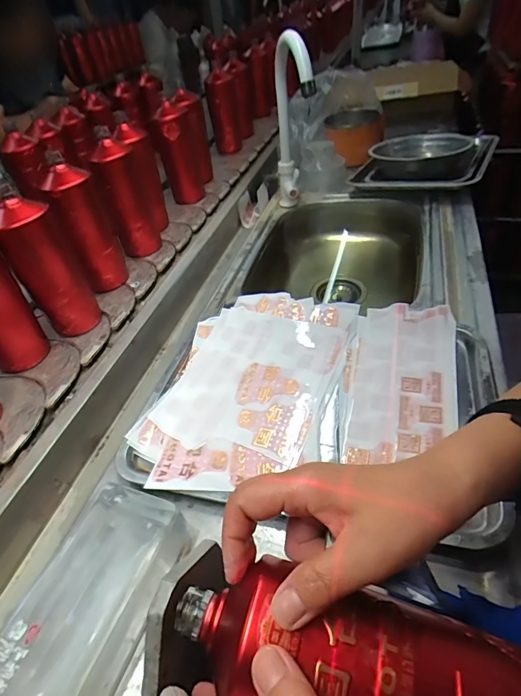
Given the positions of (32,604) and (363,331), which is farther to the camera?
(363,331)

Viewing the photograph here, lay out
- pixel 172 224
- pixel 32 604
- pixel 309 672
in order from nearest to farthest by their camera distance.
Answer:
pixel 309 672, pixel 32 604, pixel 172 224

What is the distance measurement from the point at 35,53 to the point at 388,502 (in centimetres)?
188.8

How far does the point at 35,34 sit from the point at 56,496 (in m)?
1.681

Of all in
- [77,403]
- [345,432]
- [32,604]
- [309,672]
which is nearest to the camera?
[309,672]

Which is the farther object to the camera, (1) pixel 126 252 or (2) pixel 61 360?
(1) pixel 126 252

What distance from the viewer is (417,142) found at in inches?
36.24

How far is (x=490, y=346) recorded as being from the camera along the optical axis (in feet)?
1.622

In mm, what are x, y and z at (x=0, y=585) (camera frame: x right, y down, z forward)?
(-255, 232, 392)

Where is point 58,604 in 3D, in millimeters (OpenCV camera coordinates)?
(-157, 199, 311)

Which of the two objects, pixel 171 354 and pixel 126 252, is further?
pixel 126 252

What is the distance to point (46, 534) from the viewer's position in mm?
440

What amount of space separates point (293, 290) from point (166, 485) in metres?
0.494

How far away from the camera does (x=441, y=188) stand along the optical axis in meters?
0.775

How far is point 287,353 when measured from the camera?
1.763ft

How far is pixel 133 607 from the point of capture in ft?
1.030

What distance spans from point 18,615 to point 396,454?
0.351 metres

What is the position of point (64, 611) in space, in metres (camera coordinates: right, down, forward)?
(-0.151, 0.202, 0.308)

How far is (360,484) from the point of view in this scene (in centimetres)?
21.9

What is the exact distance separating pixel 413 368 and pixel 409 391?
39 millimetres

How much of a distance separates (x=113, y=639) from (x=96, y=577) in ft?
0.152

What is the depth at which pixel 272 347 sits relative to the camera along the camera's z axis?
0.549 m

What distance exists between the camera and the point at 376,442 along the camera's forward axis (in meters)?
0.420
